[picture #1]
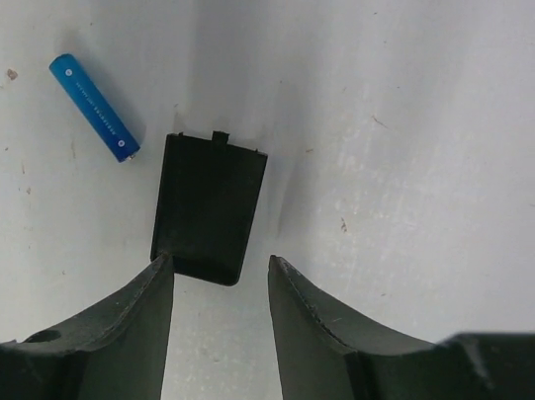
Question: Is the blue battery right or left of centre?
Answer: left

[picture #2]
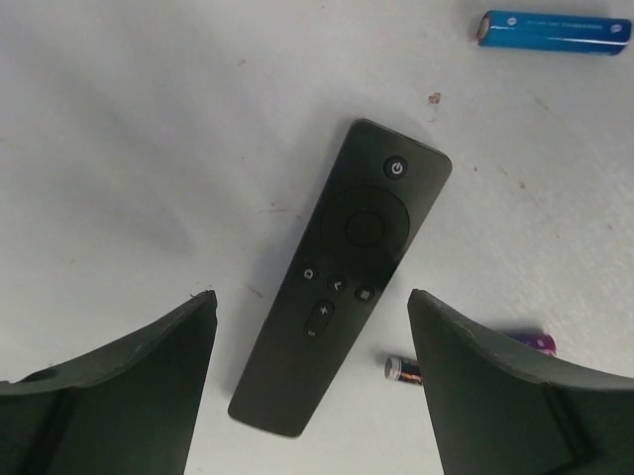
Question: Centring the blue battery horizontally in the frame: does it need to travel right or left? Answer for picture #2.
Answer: left

